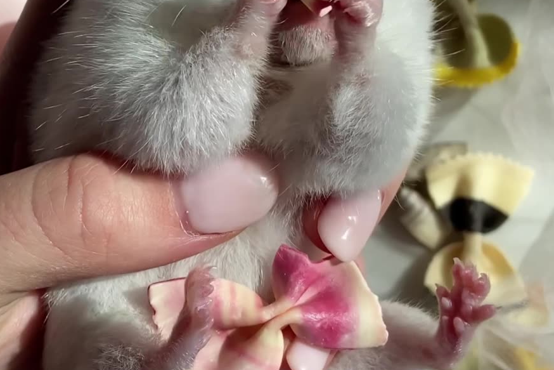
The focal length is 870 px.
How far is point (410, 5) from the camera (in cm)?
13.1
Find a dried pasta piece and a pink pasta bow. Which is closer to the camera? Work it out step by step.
Dried pasta piece: pixel (477, 217), depth ≈ 17.3 cm
Pink pasta bow: pixel (260, 328), depth ≈ 12.1 cm
Comparison: 12.1 < 17.3
Closer to the camera: pink pasta bow
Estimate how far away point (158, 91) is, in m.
0.114
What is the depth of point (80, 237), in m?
0.113
